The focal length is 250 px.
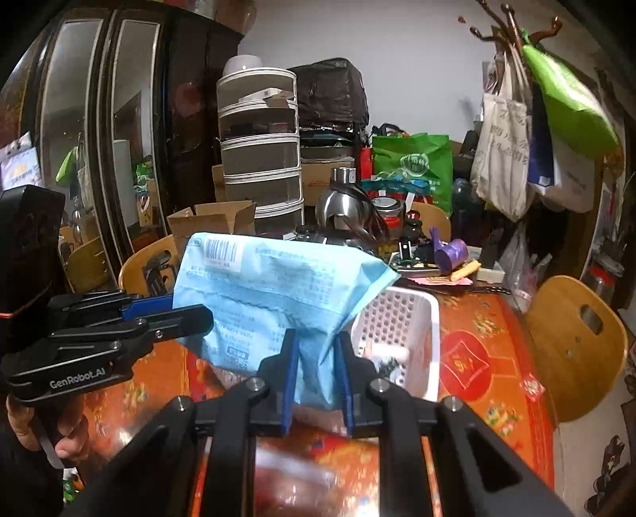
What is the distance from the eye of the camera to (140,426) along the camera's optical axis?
0.819 ft

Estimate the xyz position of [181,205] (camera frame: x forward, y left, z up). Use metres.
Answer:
(1.004, 0.637, 0.322)

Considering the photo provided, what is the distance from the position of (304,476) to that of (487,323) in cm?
46.6

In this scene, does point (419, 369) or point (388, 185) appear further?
point (388, 185)

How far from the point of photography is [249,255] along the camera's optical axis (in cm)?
13.3

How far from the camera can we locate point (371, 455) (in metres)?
0.239

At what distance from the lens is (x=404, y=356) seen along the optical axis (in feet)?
1.168

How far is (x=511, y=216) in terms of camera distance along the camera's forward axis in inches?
22.69

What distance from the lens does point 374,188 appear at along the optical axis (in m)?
1.038

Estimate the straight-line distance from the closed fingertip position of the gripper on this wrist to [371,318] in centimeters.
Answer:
27.7

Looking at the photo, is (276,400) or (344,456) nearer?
(276,400)

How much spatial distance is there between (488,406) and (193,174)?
142.6 centimetres

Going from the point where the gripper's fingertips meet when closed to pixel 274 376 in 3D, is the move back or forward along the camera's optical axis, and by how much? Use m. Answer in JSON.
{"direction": "back", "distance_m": 0.047}

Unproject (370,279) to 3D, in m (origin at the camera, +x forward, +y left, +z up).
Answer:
(0.113, -0.026, -0.003)

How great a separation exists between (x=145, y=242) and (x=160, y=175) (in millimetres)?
565

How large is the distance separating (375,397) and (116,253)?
104.8cm

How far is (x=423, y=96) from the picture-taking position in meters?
1.001

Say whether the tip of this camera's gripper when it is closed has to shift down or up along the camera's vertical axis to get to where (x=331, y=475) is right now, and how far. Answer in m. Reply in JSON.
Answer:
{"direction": "down", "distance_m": 0.208}

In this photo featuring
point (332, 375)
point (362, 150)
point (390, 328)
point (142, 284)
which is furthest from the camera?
point (362, 150)

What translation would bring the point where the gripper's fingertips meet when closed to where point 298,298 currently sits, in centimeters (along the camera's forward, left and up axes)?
(-0.9, 0.9, 2.4)

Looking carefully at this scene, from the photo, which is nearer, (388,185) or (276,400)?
(276,400)

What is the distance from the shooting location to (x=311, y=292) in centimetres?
11.6

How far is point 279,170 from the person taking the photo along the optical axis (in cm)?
61.2

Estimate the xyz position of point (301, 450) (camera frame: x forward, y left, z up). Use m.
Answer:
(0.252, 0.017, -0.227)

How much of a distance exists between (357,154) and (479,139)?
1.786ft

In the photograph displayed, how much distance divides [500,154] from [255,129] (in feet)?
2.486

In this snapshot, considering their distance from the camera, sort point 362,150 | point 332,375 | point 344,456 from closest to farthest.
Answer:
1. point 332,375
2. point 344,456
3. point 362,150
